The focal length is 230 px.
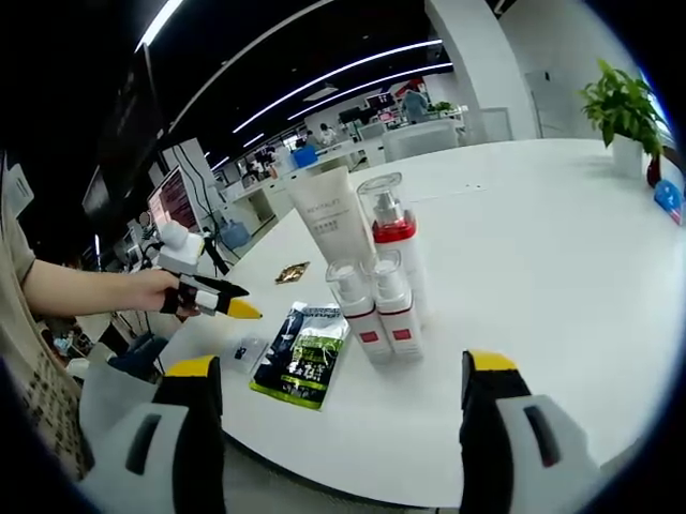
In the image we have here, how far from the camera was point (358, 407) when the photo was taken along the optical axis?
182 millimetres

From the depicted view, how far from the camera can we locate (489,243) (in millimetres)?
294

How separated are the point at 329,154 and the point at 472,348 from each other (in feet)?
9.87

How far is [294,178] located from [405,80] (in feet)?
13.05

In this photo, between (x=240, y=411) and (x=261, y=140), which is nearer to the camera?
(x=240, y=411)

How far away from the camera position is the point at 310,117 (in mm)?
4756

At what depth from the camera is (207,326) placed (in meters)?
0.42

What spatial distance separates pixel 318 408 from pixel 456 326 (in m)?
0.17

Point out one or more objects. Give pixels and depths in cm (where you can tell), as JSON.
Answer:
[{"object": "small clear packet", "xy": [244, 350]}, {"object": "tall white tube", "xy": [330, 220], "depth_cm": 19.9}, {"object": "gold foil packet", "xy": [291, 274], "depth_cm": 46.1}, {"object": "red collar", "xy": [392, 236], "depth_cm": 18.0}]

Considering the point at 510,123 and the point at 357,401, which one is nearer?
the point at 357,401

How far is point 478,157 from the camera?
0.65 meters

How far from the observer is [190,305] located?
0.979ft

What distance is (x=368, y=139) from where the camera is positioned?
9.879 ft

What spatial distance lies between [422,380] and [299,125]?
18.970 ft

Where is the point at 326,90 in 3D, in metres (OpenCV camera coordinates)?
(-0.326, -3.815, 4.151)

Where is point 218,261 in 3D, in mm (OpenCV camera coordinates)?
(-464, 20, 767)

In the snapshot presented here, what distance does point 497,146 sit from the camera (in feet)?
2.34

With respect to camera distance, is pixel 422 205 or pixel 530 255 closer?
pixel 530 255
